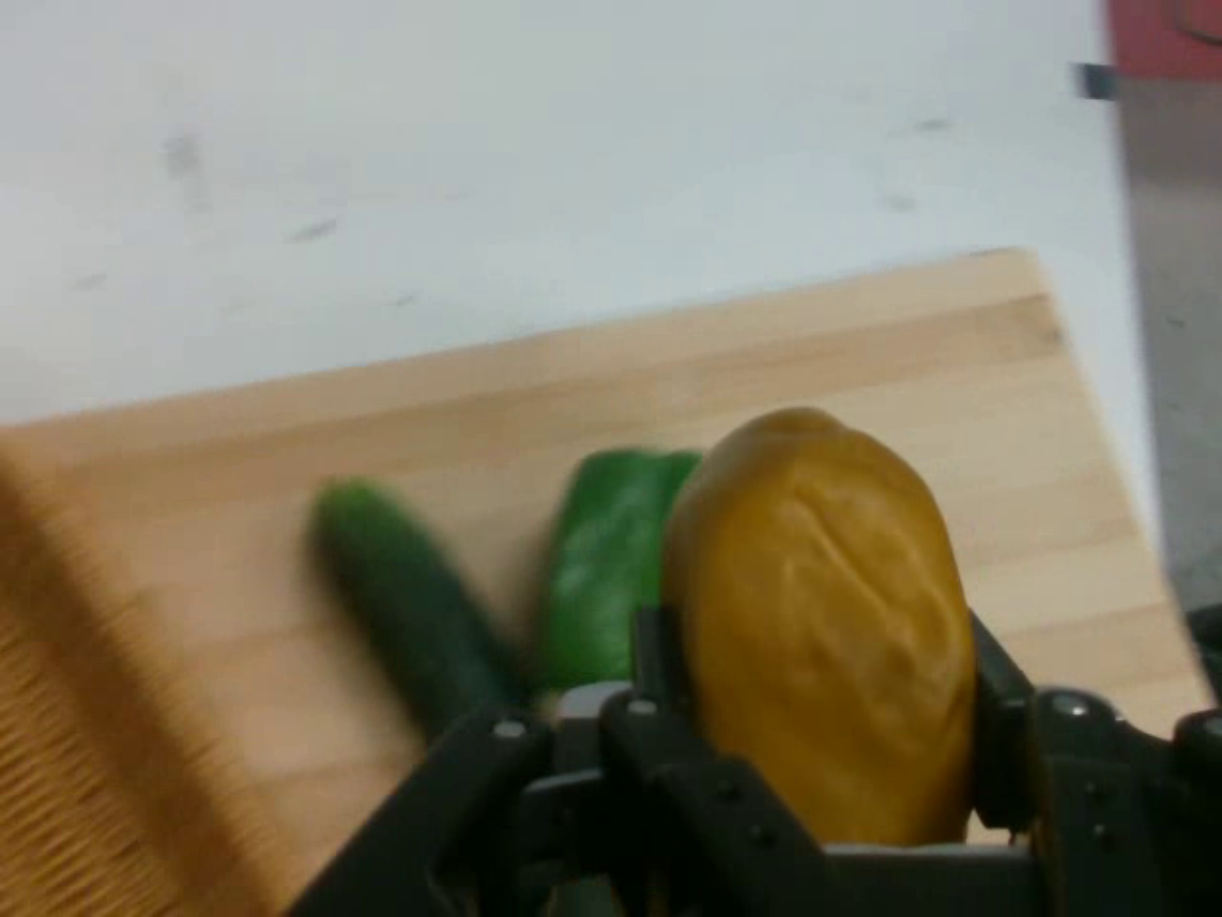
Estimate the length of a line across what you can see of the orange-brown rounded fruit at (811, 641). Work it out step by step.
Actual size ≈ 3.8 cm
Edge pixels: (692, 676), (964, 597)
Apparent size = √((964 - 692)² + (676 - 597)²) = 283 px
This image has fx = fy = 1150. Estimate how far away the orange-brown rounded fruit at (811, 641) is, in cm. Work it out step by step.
Depth = focal length · actual size / apparent size = 1150 · 3.8 / 283 = 15.4 cm
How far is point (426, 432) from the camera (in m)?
0.405
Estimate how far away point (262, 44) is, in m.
0.473
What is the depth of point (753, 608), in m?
0.152
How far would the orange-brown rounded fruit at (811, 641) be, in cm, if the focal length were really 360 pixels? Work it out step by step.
Depth = focal length · actual size / apparent size = 360 · 3.8 / 283 = 4.8 cm
